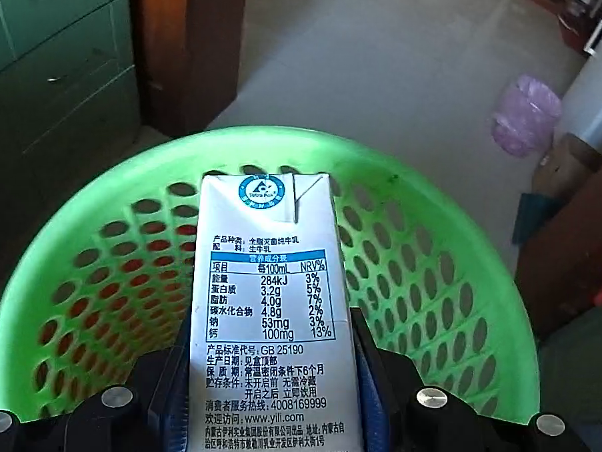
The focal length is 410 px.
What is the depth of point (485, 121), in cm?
154.9
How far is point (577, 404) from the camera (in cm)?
68.1
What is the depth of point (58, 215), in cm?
18.9
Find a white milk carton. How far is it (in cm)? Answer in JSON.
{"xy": [272, 352], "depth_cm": 9.4}
